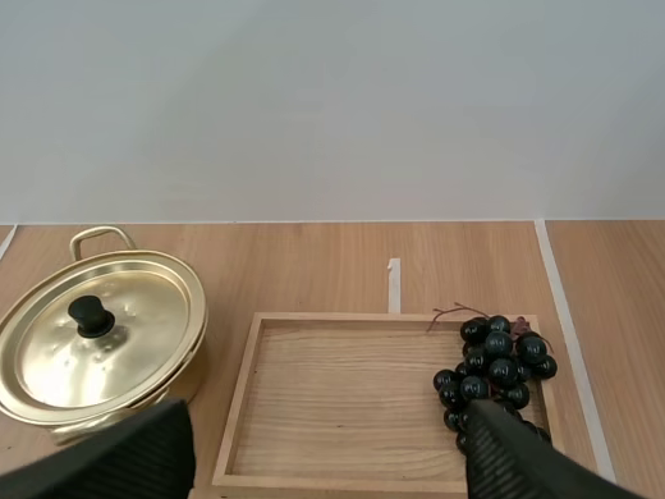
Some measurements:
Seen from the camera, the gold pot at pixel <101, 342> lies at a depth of 38.5 cm.
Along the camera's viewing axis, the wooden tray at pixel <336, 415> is 41.3 cm out.
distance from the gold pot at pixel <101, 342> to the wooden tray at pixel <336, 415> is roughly 19.4 cm
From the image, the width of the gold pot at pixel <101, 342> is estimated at 17.0 cm.
